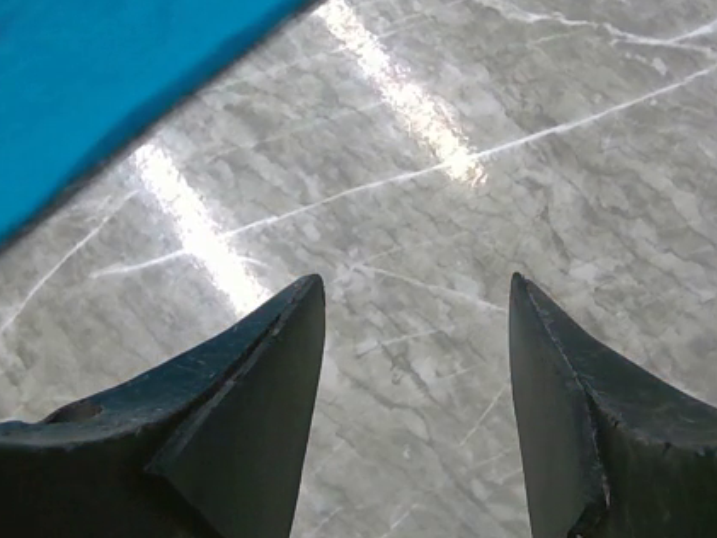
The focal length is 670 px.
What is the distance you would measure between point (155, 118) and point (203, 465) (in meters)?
0.305

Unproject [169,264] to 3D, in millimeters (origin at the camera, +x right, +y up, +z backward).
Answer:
(-93, 3, -346)

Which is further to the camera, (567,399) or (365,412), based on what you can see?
(365,412)

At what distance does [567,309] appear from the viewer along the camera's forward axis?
0.991 feet

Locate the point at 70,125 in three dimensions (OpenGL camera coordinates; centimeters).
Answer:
(-14.7, 7.5, -35.8)

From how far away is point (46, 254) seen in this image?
0.361 meters

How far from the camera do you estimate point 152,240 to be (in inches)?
13.75

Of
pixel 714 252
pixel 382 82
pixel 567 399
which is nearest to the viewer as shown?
pixel 567 399

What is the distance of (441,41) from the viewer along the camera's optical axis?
0.325 m

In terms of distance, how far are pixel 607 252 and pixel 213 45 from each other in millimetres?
222

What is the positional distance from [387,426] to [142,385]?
23.4cm

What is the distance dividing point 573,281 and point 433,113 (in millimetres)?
106

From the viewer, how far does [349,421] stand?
0.320 m

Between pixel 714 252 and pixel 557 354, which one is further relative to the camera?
pixel 714 252

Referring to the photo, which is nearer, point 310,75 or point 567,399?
point 567,399

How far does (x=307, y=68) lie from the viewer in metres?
0.339

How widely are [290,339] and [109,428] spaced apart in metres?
0.050

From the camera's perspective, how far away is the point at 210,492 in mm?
83

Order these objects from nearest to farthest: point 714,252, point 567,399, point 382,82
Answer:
point 567,399
point 714,252
point 382,82

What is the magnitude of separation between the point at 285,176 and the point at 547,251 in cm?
13.3

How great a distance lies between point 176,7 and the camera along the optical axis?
13.92 inches

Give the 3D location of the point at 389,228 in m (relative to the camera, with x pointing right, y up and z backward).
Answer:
(0.015, 0.020, -0.323)

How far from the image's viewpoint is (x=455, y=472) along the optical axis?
30.8cm
